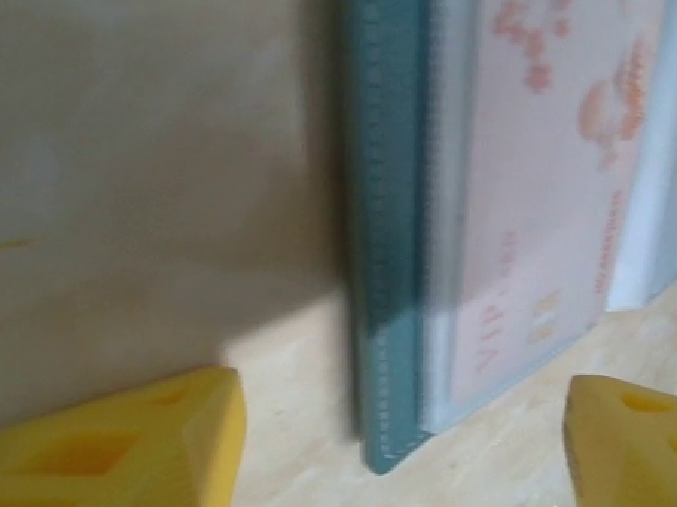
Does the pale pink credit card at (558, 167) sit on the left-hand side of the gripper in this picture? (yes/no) No.
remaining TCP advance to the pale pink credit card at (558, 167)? 34 mm.
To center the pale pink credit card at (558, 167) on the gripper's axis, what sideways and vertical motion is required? Right by 29 mm, up by 26 mm.
